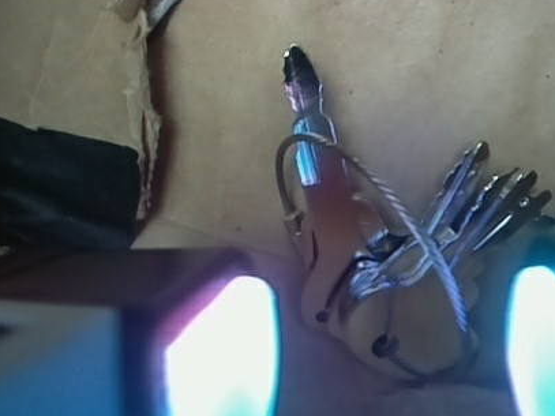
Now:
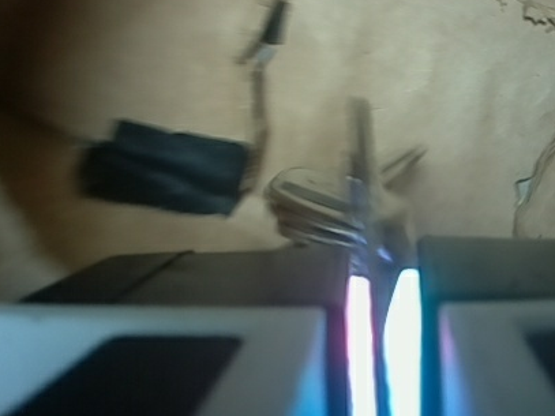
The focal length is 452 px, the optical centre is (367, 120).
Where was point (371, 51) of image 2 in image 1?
[343, 0]
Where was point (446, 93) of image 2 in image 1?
[462, 71]
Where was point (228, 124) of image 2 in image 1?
[110, 118]
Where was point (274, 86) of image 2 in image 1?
[185, 56]
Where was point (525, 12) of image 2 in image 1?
out of view
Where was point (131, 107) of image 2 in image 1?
out of view
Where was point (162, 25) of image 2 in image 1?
out of view
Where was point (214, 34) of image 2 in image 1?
out of view
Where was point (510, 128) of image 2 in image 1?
out of view
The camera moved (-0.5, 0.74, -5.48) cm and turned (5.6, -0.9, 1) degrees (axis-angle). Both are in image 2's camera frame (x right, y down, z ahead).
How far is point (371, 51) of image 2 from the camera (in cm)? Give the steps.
Same point in image 1: (343, 0)
Lens distortion: small
Corrected for the turn = (343, 0) rotated by (-5.6, 0.9, -1) degrees = (349, 47)
Shift in x = 349 − 371 = -22 px
Pixels from centre = 349 − 367 = -18 px
Depth = (focal length × move right − pixels from centre × move ahead) ÷ shift = (452 × (-0.5) − (-18) × (-5.48)) ÷ (-22) = (-226 − 98.64) ÷ (-22) = -324.64 ÷ (-22) = 14.8 cm
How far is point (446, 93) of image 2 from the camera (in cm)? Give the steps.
Same point in image 1: (462, 71)
Lens distortion: small
Corrected for the turn = (462, 71) rotated by (-5.6, 0.9, -1) degrees = (468, 114)
Shift in x = 468 − 446 = 22 px
Pixels from centre = 468 − 367 = 101 px
Depth = (focal length × move right − pixels from centre × move ahead) ÷ shift = (452 × (-0.5) − 101 × (-5.48)) ÷ 22 = (-226 − (-553.48)) ÷ 22 = 327.48 ÷ 22 = 14.9 cm
